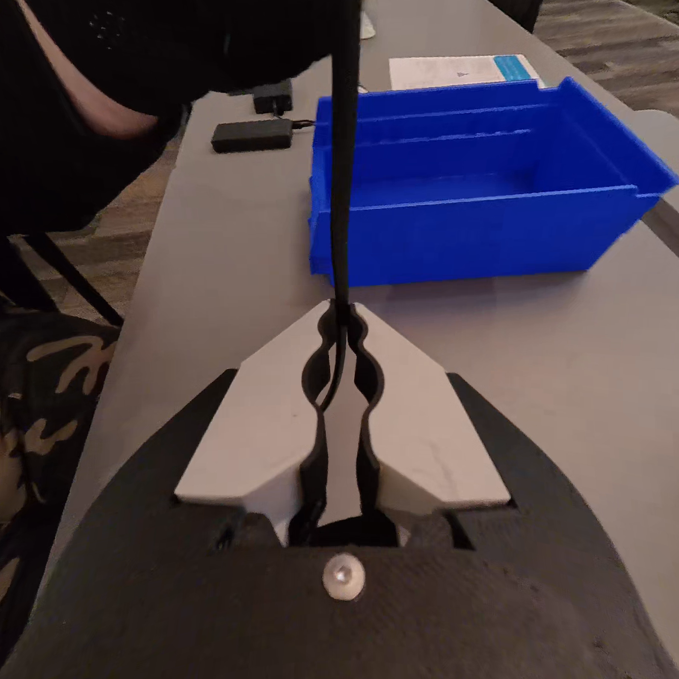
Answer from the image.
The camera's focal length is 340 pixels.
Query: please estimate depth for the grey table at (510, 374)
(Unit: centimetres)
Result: Its depth is about 29.1 centimetres.
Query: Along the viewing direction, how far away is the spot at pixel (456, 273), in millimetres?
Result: 346 millimetres, roughly.
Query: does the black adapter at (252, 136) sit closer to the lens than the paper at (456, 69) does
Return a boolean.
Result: True
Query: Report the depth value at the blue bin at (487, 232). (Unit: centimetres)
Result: Roughly 29.6 centimetres from the viewpoint.
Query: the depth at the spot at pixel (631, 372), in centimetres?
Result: Around 28.5 centimetres.
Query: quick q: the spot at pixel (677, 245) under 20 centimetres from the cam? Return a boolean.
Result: False
